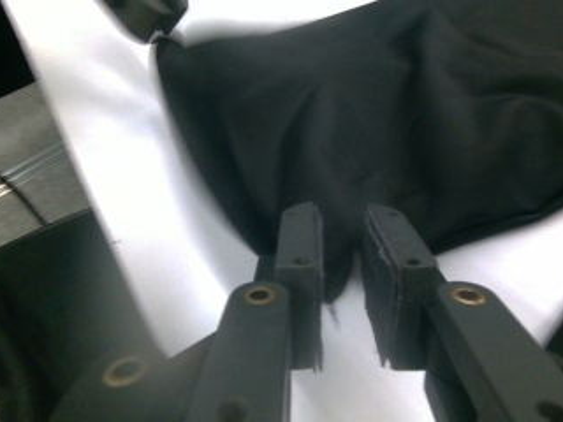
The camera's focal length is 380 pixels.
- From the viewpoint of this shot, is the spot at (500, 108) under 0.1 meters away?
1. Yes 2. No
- 2. No
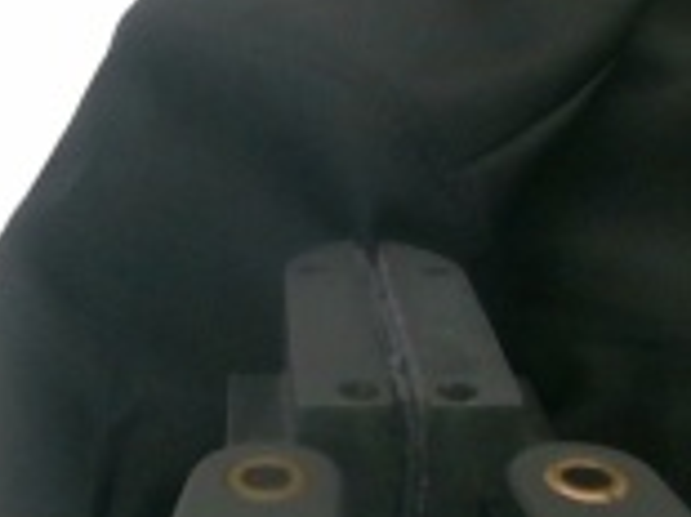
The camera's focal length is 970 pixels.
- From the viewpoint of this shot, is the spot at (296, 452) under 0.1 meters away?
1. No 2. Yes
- 2. Yes
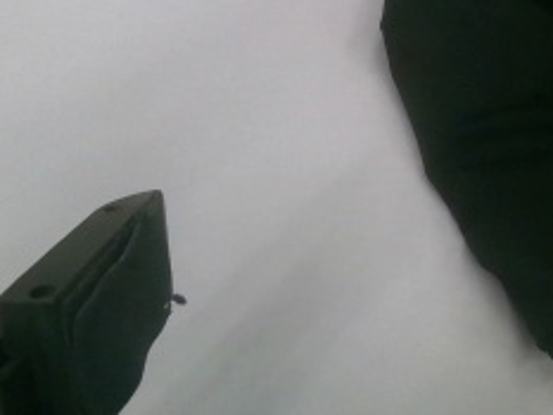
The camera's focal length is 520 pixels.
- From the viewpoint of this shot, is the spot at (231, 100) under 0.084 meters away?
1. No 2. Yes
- 1. No
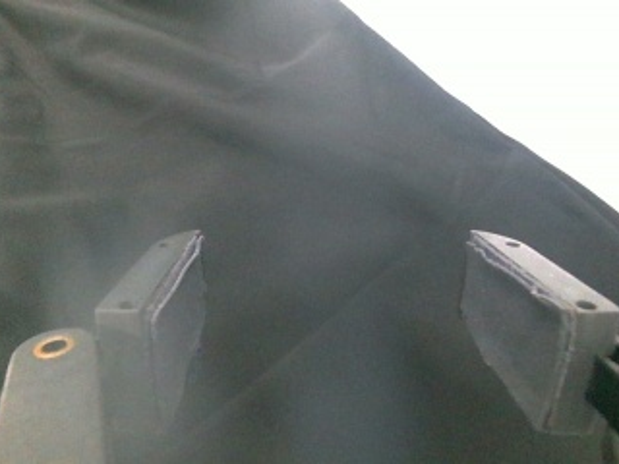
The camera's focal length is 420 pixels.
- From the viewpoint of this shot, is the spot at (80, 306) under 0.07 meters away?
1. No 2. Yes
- 1. No
